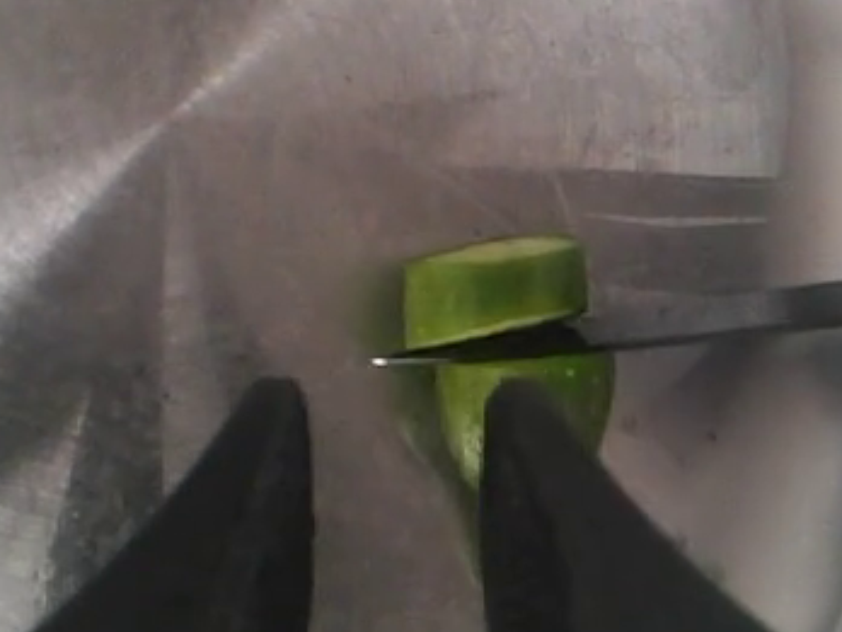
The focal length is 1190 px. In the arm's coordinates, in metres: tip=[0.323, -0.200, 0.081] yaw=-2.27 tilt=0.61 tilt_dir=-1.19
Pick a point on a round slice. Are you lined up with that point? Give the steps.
Round slice: pixel (475, 289)
Where the gripper would land if it went straight down: (297, 438)
Offset right in the image ≈ 0.021 m
Offset up in the image ≈ 0.020 m
Image right, in the arm's axes = (cos(yaw), sin(yaw)) = (cos(-2.27), sin(-2.27)) = (-0.644, -0.765)
Image up, in the arm's axes = (-sin(yaw), cos(yaw)) = (0.765, -0.644)
Move = offset right · image right + offset up · image up = 0.021 · (-0.644, -0.765) + 0.020 · (0.765, -0.644) = (0.002, -0.029) m
New position = tip + move = (0.323, -0.200) + (0.002, -0.029) = (0.325, -0.229) m
Distance to move = √(0.002² + (-0.029)²) = 0.029 m
Lined up (within 0.02 m)? 0.029 ≥ 0.02, so no
